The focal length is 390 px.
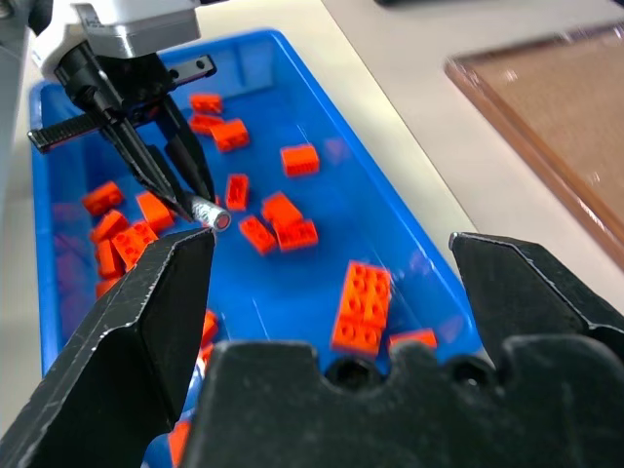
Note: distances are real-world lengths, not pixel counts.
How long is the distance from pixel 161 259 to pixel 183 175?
0.677ft

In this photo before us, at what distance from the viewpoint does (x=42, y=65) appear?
0.732 ft

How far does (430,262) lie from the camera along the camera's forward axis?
0.23 metres

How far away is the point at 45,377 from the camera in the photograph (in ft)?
0.18

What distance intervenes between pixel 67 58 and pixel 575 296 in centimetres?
26.3

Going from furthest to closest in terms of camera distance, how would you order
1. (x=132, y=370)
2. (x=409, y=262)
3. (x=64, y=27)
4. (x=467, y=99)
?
(x=467, y=99) > (x=409, y=262) > (x=64, y=27) > (x=132, y=370)

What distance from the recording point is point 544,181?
1.119ft

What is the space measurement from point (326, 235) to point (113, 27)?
0.20m

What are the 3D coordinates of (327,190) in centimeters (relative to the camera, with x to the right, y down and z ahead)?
(1.7, -3.6, 33.4)

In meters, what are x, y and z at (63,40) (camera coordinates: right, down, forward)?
(-0.132, -0.104, 0.207)

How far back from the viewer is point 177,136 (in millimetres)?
256

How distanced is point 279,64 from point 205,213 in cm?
21.0

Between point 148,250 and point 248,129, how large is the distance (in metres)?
0.33

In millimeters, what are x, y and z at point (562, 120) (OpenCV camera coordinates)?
(249, -110, 373)

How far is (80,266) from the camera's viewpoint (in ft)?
0.87

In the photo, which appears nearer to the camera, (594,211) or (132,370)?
(132,370)

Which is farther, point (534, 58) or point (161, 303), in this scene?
point (534, 58)

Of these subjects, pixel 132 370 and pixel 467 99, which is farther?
pixel 467 99

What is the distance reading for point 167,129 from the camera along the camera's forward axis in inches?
10.47

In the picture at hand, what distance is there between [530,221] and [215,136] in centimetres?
28.5

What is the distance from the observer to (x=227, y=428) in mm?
42

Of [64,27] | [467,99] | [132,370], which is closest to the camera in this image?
[132,370]

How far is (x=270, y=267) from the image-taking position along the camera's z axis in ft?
0.96
